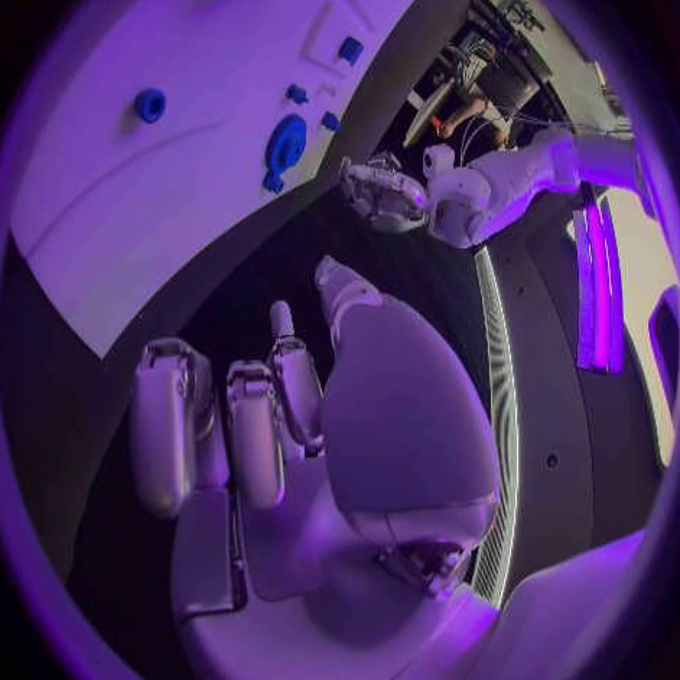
Let me know the depth of the point at (259, 199).
A) 5 centimetres
B) 2 centimetres
C) 22 centimetres
D) 11 centimetres
C) 22 centimetres

Which of the point at (197, 197) and the point at (192, 159) is at the front, depth-wise?
A) the point at (192, 159)
B) the point at (197, 197)
A) the point at (192, 159)

How much is the distance from the point at (192, 159) to the point at (259, 199)?
A) 55 centimetres
B) 27 centimetres
C) 14 centimetres
C) 14 centimetres

Taking the point at (233, 147) as the reference, how far behind it is the point at (249, 172) in depth?
A) 7 centimetres
B) 4 centimetres
B) 4 centimetres

Depth to the point at (202, 152), please.
A) 7 centimetres
B) 10 centimetres
B) 10 centimetres

